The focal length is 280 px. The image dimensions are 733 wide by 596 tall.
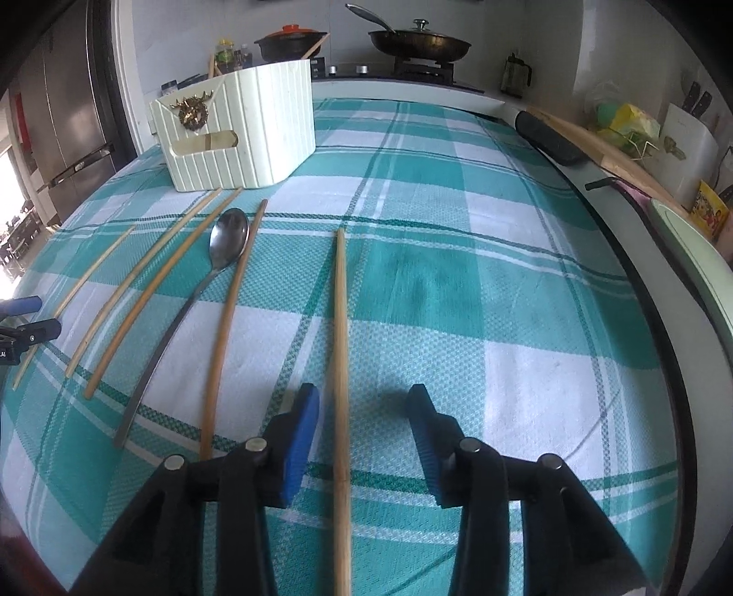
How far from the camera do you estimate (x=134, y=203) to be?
0.866 feet

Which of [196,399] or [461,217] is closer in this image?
[196,399]

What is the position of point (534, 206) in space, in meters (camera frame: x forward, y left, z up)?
(0.236, -0.180, 0.114)

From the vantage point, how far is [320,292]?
163 mm

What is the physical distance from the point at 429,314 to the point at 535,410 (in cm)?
7.9

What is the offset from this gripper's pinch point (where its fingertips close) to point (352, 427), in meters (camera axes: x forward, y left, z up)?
(-0.013, 0.005, -0.012)

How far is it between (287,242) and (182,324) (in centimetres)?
9.3

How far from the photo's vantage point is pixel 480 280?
0.553 ft

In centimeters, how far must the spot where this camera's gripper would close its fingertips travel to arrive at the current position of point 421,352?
3.5

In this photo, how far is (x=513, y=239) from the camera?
0.199 metres

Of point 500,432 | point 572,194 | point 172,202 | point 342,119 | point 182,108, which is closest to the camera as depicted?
point 500,432

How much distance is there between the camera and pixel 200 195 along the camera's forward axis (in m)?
0.249

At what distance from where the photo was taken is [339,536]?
3.39 inches

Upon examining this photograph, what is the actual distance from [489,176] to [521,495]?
31.4 cm

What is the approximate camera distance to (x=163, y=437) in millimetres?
107

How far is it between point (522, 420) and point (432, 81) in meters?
0.830

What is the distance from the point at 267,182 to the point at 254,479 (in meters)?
0.261

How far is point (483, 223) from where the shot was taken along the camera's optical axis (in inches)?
8.28

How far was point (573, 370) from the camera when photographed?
0.419 ft

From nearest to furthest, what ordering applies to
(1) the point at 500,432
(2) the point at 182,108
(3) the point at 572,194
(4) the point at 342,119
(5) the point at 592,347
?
(1) the point at 500,432 → (5) the point at 592,347 → (2) the point at 182,108 → (3) the point at 572,194 → (4) the point at 342,119

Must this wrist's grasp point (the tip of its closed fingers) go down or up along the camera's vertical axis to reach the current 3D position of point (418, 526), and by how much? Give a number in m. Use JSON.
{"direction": "down", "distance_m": 0.048}

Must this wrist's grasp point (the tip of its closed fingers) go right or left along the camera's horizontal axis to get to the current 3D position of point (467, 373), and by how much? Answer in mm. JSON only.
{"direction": "right", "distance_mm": 52}

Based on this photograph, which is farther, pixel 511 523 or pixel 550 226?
pixel 550 226

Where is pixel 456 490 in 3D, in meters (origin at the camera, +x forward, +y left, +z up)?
(0.065, -0.027, -0.049)

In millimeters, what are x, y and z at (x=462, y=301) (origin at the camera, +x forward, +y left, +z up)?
(158, -59, 9)

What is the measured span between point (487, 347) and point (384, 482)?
3.42 inches

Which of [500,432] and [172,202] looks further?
[172,202]
